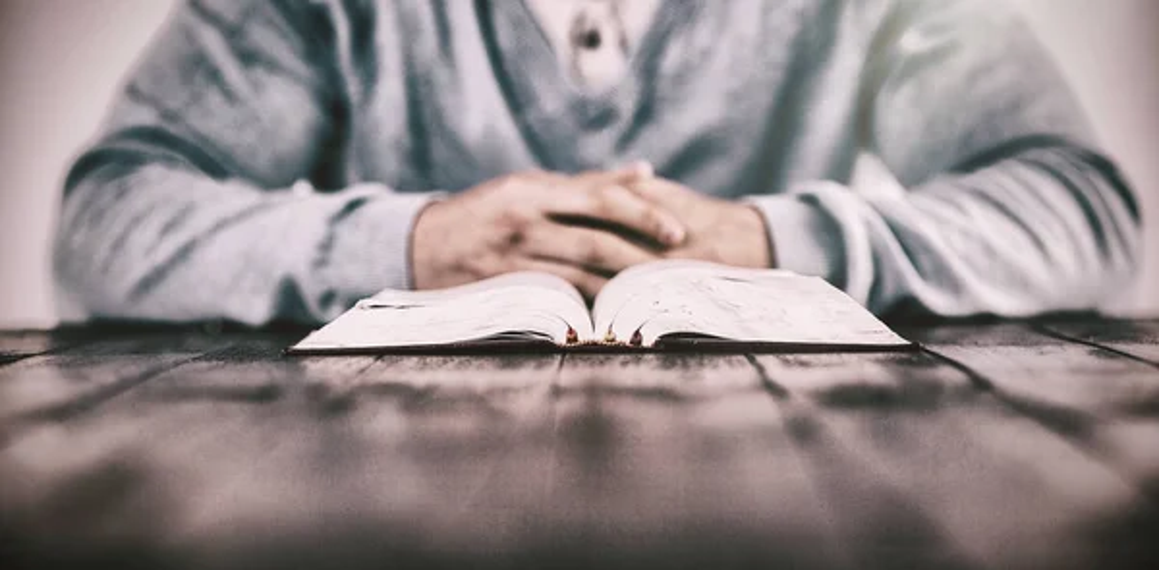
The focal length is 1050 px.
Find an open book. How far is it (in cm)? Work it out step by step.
Position in the image: (619, 313)
Edges: (294, 348), (908, 342)
Size in the image = √((908 - 294)² + (348 - 342)²) = 614 px
Actual size ≈ 30.0 cm
Distance = focal length · actual size / size in the image = 1050 · 30.0 / 614 = 51.3 cm
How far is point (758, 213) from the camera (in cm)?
63.0
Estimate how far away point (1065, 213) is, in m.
0.640
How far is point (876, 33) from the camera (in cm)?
76.1
